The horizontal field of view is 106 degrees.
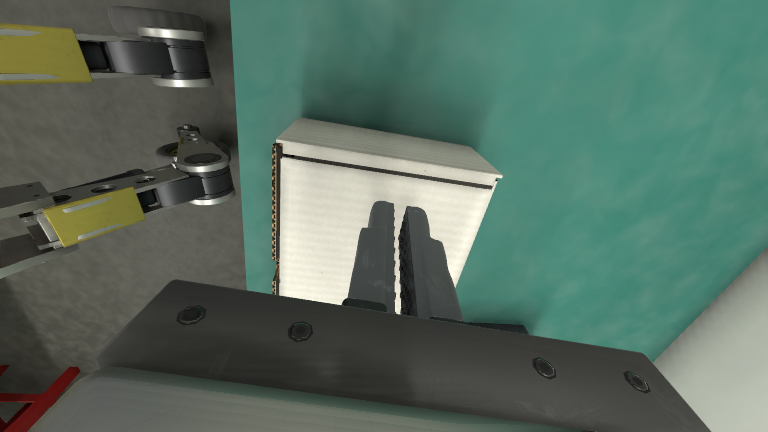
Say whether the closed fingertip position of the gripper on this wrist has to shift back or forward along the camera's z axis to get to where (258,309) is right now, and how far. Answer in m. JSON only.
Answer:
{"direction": "back", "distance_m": 0.093}

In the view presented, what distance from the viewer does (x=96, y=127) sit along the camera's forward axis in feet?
3.257

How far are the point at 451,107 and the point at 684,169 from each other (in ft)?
0.846

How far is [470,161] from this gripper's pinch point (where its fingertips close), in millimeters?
102

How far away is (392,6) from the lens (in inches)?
8.59

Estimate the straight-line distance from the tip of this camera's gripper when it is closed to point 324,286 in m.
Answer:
0.126

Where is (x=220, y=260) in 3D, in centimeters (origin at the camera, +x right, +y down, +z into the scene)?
(-72.6, 19.8, 129.0)

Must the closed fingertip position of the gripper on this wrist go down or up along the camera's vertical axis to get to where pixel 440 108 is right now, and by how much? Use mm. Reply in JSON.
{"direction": "up", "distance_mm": 97}

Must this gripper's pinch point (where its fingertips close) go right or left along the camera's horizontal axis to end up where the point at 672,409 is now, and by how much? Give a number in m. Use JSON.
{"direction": "right", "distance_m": 0.050}

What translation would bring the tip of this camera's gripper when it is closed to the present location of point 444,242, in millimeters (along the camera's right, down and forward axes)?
(42, 19, 79)

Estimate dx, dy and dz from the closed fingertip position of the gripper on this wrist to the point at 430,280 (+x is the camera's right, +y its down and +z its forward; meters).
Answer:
(0.009, 0.019, -0.055)

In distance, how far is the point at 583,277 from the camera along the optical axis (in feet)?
1.199

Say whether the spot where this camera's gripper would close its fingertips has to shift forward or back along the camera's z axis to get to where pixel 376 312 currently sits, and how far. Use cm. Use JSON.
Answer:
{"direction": "back", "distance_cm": 8.8}

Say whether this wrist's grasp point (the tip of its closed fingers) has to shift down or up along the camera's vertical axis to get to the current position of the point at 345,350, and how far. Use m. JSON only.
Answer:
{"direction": "down", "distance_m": 0.023}

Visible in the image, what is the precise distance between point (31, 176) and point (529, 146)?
1632 millimetres

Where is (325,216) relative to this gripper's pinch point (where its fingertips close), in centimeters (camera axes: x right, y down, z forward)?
(-5.0, -0.2, 6.3)

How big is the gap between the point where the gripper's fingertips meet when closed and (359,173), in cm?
6.2

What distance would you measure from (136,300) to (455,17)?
1.771 metres

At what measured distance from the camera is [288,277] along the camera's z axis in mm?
242

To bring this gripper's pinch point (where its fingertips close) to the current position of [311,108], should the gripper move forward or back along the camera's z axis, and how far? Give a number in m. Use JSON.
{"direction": "forward", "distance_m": 0.098}
